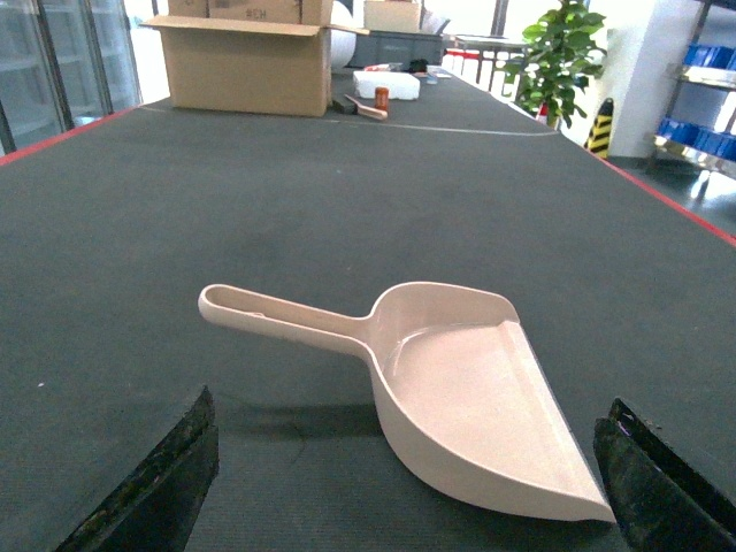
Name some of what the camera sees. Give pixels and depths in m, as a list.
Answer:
- tray (461, 391): 0.392 m

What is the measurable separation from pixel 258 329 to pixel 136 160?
79.2 centimetres

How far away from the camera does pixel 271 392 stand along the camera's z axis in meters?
0.380

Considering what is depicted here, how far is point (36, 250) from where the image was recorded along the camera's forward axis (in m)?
0.571

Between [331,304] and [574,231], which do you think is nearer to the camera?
[331,304]

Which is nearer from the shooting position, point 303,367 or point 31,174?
point 303,367

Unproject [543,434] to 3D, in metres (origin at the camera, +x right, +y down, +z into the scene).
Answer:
(0.127, 0.115, 0.357)

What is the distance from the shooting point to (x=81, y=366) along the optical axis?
392mm

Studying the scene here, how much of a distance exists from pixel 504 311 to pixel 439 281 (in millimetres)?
102

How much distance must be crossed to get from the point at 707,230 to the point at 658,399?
508 mm

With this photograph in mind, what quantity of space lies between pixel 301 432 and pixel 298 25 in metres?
1.321

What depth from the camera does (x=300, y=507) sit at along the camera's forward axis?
0.293m

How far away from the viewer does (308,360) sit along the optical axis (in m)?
0.416

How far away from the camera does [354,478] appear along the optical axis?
1.031ft

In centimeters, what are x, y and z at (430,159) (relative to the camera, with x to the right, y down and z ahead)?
(12.1, -29.5, 107.6)

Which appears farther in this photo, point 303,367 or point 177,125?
point 177,125

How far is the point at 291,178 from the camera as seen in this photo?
89.4 cm

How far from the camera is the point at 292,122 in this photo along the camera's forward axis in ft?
4.593
